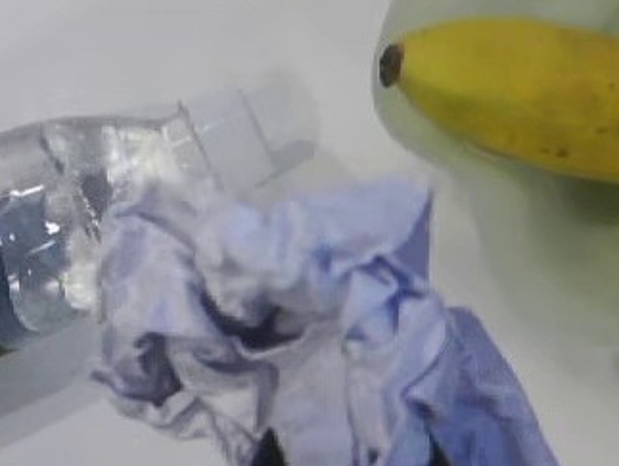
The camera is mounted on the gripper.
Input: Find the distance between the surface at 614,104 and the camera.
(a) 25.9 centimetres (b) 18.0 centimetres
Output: a
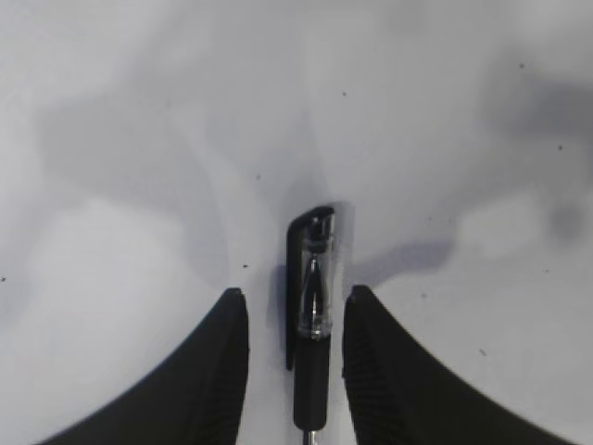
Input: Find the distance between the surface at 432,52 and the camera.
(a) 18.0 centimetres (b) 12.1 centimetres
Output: b
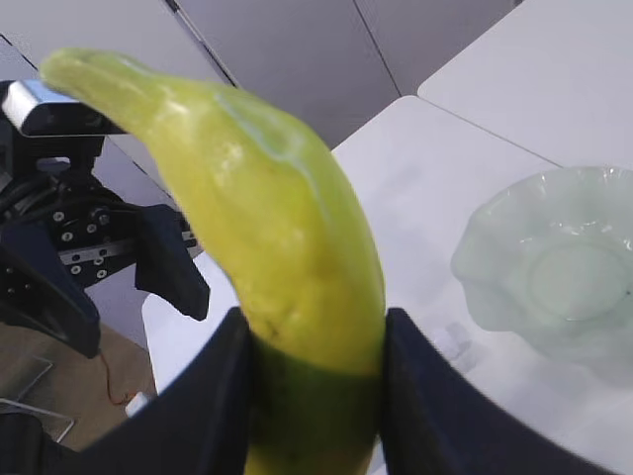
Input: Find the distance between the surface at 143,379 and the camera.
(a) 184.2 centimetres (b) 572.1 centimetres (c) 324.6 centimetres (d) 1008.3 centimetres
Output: a
